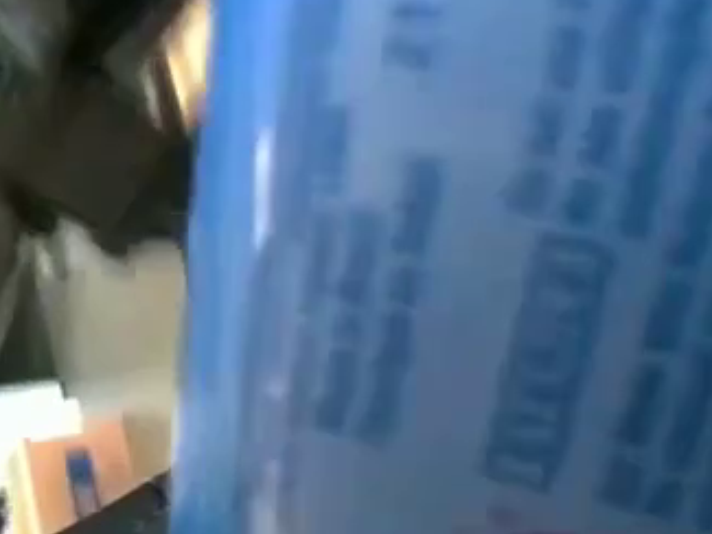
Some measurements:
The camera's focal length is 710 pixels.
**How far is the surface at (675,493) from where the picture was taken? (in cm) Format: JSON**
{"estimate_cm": 4.8}

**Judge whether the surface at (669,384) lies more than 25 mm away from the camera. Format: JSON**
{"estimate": true}

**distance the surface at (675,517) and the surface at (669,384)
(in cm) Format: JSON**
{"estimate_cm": 1.0}

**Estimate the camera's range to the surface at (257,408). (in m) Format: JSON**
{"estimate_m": 0.055}

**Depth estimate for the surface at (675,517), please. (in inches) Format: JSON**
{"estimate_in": 1.9}

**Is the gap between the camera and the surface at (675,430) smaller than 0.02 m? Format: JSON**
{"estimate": false}

